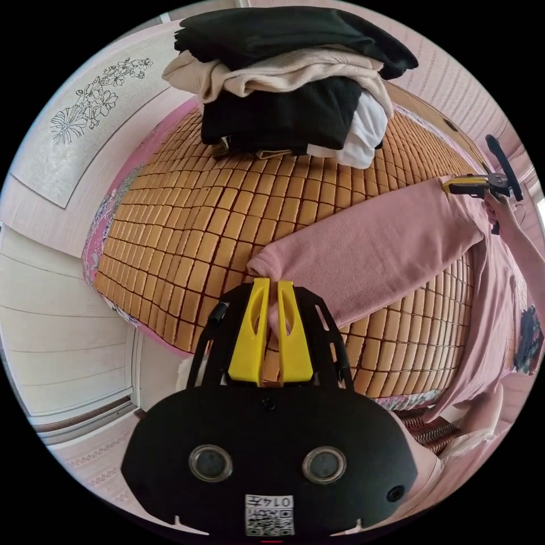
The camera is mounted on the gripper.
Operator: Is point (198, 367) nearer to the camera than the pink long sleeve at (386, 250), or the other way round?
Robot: Point (198, 367) is closer to the camera.
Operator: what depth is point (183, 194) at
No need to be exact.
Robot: Its depth is about 8 inches.
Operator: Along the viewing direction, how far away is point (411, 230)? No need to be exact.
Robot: Around 6 inches.
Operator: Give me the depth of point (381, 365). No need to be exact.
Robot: 6 inches from the camera.
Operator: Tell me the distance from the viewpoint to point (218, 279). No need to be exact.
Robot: I'd estimate 7 inches.
